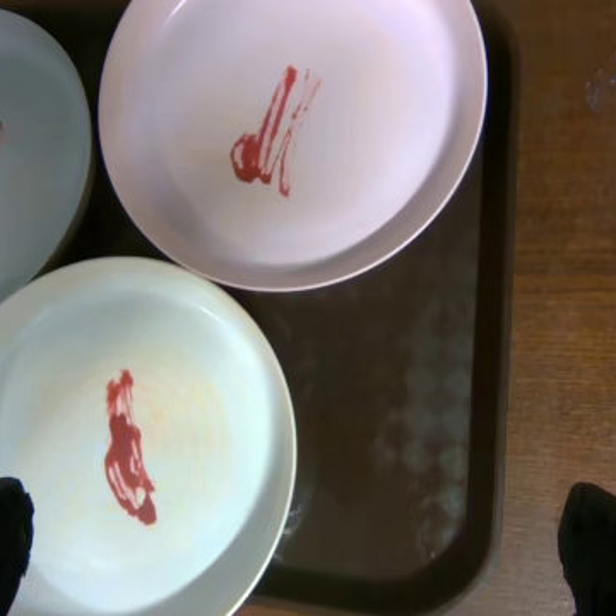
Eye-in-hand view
Along the approach vector, what's the offset from the TCP to the dark brown tray located at 390,341 (m)?
0.161 m.
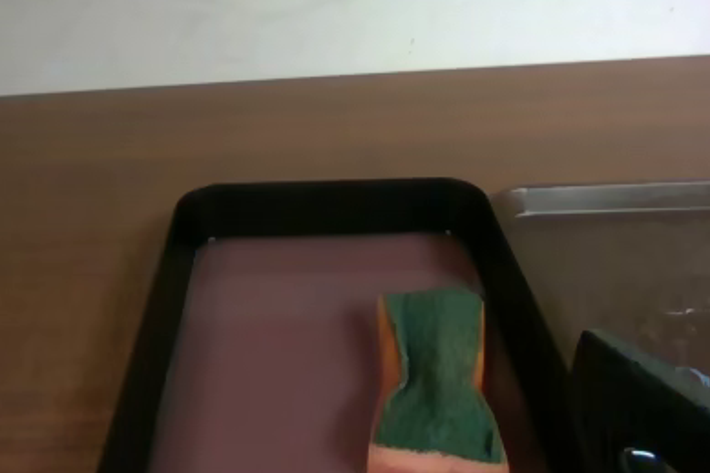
Along the approach vector, what's the offset from the TCP to the sponge located at 437,446 (m)?
0.089 m.
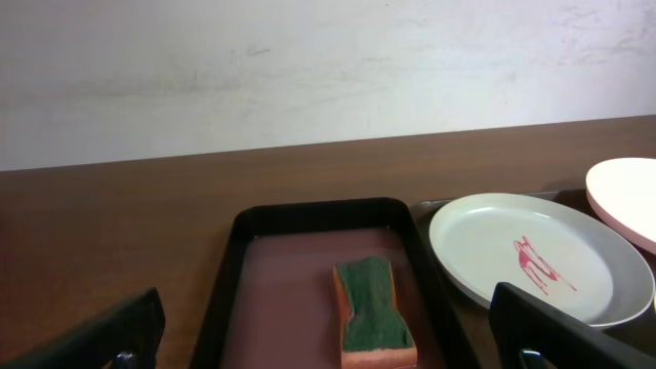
Along the approach vector, what's the offset from the TCP to the dark brown tray located at 633,332 (m)?
0.113 m.
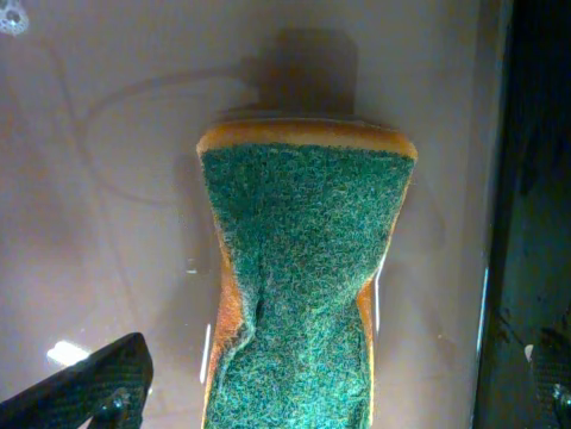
Along the approach vector, what's the offset from the TCP to the sponge located at 307,176 (m)?
0.017 m.
